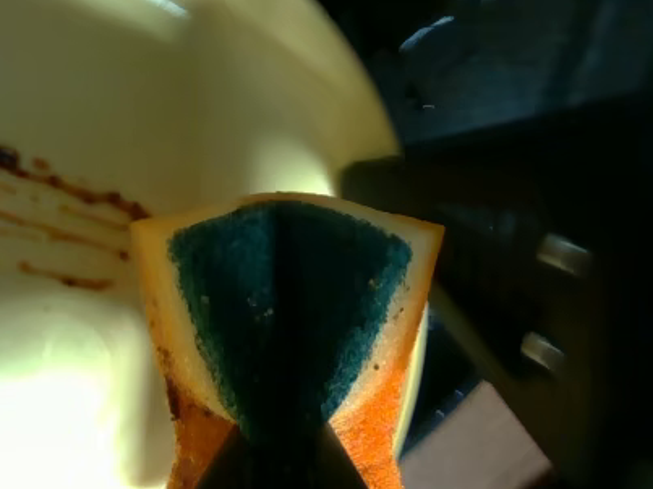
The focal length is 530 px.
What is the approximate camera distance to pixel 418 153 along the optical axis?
0.11 metres

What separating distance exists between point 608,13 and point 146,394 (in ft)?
0.59

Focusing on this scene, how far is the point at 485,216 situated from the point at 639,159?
0.099ft

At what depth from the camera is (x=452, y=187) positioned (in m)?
0.10

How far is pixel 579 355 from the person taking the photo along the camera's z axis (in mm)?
90

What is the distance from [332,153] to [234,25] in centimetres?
3.8

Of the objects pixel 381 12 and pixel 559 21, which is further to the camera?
pixel 559 21

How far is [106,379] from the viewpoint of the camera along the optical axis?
4.24 inches

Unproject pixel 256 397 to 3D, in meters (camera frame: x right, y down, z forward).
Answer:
(-0.010, 0.021, 0.073)

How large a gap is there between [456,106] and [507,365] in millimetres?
80

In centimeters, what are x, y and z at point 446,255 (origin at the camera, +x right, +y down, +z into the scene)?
(2.4, 0.2, 11.1)

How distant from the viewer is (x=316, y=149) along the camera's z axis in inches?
5.01

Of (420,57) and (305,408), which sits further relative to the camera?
(420,57)

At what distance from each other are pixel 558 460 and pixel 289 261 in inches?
2.52

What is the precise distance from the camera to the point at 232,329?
0.239ft

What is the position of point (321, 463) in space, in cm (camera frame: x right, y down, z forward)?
(-0.1, 3.0, 7.2)

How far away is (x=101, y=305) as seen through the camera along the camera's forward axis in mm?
104

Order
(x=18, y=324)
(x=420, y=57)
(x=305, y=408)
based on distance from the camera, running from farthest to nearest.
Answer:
(x=420, y=57), (x=18, y=324), (x=305, y=408)

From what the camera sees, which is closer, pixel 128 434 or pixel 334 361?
pixel 334 361

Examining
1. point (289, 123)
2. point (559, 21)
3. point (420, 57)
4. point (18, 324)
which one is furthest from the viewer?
point (559, 21)

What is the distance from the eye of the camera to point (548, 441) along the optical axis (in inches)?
3.89

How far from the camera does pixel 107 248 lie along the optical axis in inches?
4.03
